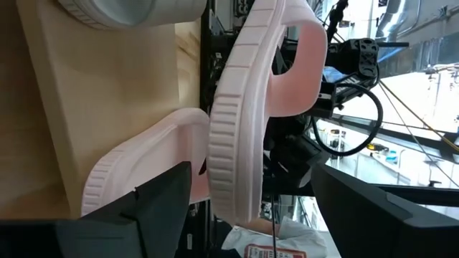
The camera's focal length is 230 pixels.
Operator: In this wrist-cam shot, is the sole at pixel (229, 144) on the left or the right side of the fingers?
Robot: left
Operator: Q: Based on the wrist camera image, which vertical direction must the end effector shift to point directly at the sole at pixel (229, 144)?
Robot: up
